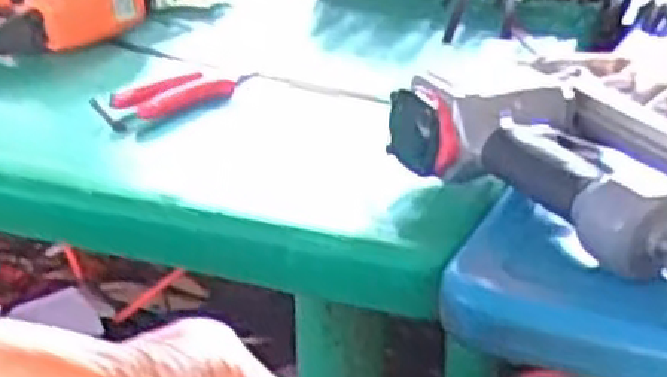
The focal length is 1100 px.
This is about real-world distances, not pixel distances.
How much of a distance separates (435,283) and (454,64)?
1.344ft

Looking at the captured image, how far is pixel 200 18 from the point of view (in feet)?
3.685

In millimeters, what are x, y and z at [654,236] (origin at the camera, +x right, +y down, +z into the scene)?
(166, 25, 577)

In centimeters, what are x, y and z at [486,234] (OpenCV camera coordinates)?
(9.0, 2.7, 65.3)

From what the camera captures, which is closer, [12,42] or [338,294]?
[338,294]

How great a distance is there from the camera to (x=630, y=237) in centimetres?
57.7

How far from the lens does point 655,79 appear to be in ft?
2.665

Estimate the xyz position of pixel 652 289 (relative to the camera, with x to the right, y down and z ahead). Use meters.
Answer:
(0.165, 0.052, 0.576)

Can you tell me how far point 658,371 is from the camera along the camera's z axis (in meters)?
0.549

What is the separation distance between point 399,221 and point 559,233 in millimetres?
97

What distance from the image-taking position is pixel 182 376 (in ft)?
0.596

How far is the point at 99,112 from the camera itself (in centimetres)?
86.5

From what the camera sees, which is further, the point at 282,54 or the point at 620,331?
the point at 282,54

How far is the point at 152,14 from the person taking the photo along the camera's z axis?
3.598ft

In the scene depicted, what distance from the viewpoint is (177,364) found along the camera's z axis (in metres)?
0.184

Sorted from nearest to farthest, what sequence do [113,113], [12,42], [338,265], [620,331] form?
[620,331], [338,265], [113,113], [12,42]

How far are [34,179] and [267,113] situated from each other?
21.0cm

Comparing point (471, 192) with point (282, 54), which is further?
point (282, 54)

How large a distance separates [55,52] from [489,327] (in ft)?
1.866

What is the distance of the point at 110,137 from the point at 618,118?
1.185ft

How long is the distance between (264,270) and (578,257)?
7.42 inches

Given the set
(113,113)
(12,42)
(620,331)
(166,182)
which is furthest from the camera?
(12,42)

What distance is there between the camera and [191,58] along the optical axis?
100.0cm
